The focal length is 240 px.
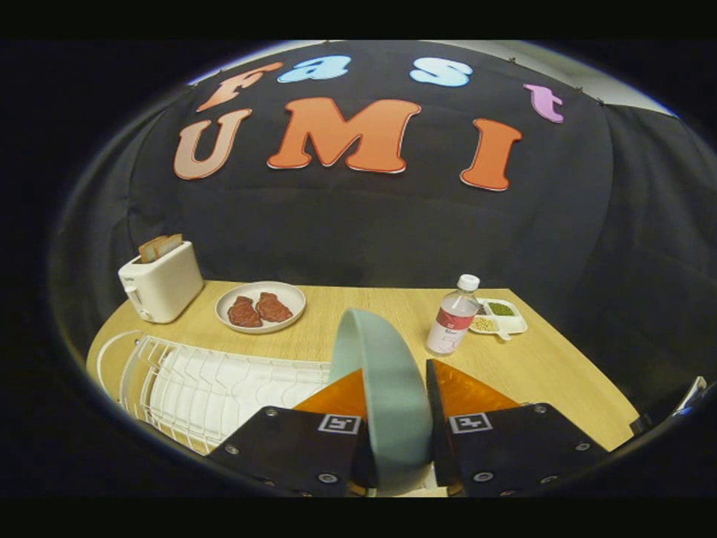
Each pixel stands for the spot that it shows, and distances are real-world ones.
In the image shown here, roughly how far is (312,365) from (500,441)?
0.324 metres

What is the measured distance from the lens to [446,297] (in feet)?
1.179

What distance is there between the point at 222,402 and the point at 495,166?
80.4 centimetres

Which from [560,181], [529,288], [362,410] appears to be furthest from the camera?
[529,288]

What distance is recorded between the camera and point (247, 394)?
0.273 metres

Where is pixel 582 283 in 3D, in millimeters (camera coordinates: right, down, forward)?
(832, 53, 629)

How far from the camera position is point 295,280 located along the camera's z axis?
678mm

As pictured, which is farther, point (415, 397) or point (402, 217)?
point (402, 217)

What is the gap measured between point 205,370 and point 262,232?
434 millimetres

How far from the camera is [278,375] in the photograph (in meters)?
0.315

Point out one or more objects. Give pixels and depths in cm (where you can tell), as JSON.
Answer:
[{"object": "pale green round plate", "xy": [385, 388], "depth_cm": 8.6}, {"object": "white wire dish rack", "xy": [213, 381]}]

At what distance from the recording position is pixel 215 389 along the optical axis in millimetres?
270

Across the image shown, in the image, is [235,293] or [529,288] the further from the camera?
[529,288]

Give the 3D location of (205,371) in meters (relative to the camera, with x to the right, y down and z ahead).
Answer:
(-0.251, 0.177, 0.297)

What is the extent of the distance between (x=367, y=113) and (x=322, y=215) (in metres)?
0.317

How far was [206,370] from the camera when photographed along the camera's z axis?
0.985ft

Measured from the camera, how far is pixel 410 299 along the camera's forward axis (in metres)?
0.573

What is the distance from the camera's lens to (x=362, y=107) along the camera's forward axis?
1.550 feet
